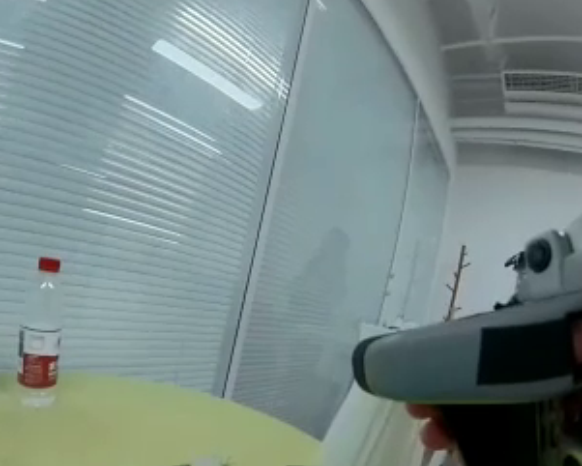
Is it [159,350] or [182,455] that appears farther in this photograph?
[159,350]

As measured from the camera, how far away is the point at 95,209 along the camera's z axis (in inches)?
21.16

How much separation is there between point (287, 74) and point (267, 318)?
80.4 cm

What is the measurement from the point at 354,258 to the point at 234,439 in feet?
3.528

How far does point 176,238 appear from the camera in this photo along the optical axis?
2.256 feet

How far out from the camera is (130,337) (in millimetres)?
581

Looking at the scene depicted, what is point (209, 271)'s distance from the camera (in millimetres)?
763

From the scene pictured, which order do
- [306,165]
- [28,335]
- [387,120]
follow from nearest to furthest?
1. [28,335]
2. [306,165]
3. [387,120]

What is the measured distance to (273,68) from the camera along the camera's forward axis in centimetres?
92.6

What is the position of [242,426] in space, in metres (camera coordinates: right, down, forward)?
(-0.079, 0.340, 0.434)

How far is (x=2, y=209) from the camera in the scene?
15.56 inches

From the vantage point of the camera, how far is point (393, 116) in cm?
164.7

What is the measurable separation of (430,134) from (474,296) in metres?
1.444

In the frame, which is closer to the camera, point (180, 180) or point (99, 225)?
point (99, 225)

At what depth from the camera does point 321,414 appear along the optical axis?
127.3cm

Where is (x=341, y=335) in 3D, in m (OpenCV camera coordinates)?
(0.250, 0.473, 1.329)

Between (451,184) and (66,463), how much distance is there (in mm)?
3300

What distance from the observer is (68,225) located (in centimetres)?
49.2

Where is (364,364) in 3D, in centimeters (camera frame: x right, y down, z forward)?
(3.1, 5.1, 10.9)

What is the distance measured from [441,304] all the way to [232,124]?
2.536 m

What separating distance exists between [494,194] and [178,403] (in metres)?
3.190

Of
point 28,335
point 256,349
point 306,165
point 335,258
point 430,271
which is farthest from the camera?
point 430,271

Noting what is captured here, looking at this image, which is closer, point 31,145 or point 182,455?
point 182,455
